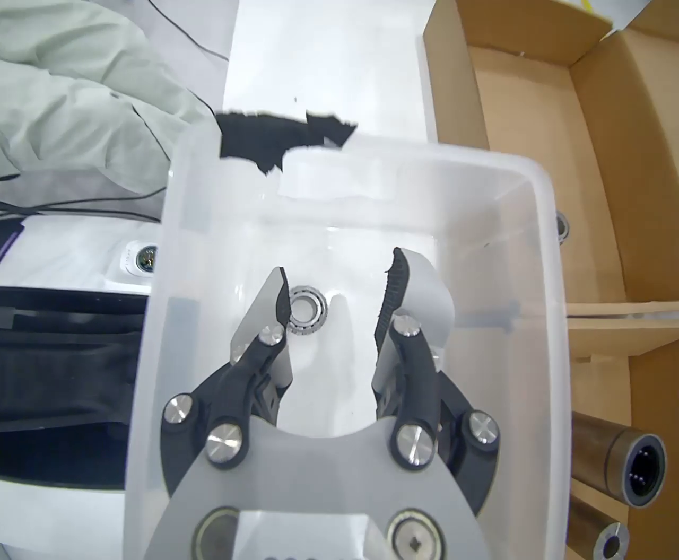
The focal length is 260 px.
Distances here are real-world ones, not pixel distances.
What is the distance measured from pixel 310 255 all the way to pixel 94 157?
0.438 m

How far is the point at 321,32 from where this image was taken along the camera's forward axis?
0.855 ft

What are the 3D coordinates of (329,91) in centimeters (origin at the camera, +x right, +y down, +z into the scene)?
(0.0, -17.9, 24.8)

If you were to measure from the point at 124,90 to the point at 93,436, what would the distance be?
618 millimetres

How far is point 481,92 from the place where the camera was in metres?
0.259

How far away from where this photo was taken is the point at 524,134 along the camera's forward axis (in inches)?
10.03

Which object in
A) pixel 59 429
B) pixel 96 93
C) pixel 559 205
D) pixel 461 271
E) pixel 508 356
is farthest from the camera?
pixel 59 429

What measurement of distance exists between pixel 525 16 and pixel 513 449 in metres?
0.397

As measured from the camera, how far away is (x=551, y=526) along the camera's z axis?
0.343ft

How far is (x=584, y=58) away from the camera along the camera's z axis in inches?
10.33

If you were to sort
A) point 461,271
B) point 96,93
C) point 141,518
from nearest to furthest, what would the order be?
point 141,518, point 461,271, point 96,93

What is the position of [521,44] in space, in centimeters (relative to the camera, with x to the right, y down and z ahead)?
(22.4, -26.3, 26.4)

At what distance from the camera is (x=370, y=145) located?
0.128 metres

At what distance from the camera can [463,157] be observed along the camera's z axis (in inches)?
5.22

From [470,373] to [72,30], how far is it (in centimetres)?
71.4

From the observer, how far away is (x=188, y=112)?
480 millimetres

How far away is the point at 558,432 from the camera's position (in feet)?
0.367

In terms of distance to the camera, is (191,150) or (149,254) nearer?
(191,150)

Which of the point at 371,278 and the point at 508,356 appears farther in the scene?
the point at 371,278

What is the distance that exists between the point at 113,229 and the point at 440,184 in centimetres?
53.1

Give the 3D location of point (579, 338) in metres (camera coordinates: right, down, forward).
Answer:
(0.176, 0.048, 0.165)

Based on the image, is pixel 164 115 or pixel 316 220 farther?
pixel 164 115

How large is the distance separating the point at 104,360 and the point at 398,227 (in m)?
0.566
